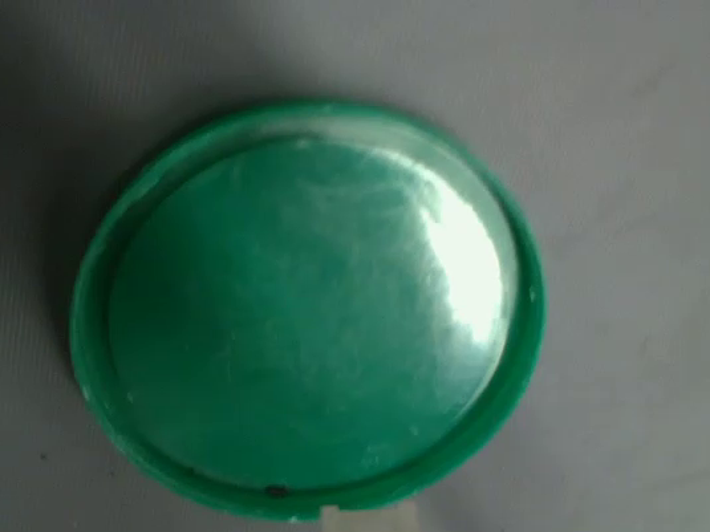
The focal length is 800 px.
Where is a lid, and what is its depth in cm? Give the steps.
Pixel: (308, 305)
Opposite edges: (72, 310), (542, 310)
Size in pixels = 542 - 72 = 470 px
True size: about 8.8 cm
Depth = focal length * true size / size in pixels = 800 * 8.8 / 470 = 15.0 cm
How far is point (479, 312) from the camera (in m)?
0.157
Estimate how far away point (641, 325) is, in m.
0.169
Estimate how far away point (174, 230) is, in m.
0.141
